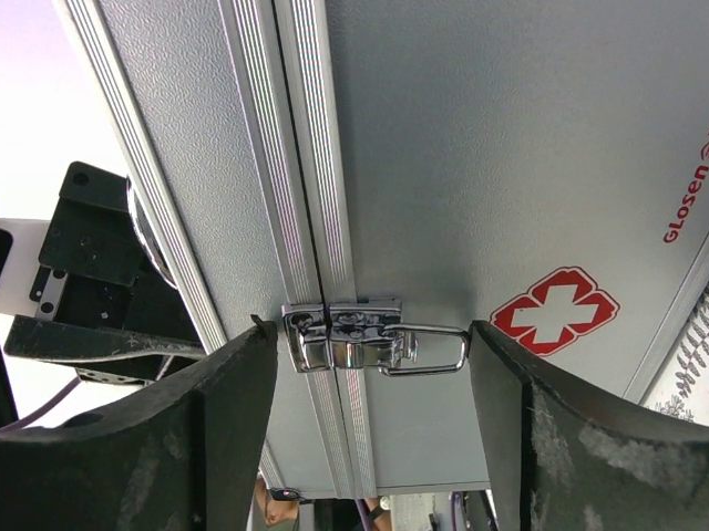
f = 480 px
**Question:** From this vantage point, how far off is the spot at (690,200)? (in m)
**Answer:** 0.12 metres

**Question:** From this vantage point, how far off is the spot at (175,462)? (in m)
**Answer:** 0.08 metres

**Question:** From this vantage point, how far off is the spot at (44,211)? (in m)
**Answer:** 0.89 metres

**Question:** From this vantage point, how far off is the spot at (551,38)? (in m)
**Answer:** 0.10 metres

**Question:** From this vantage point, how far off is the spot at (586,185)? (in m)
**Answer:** 0.12 metres

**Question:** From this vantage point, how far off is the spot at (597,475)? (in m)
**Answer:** 0.06 metres

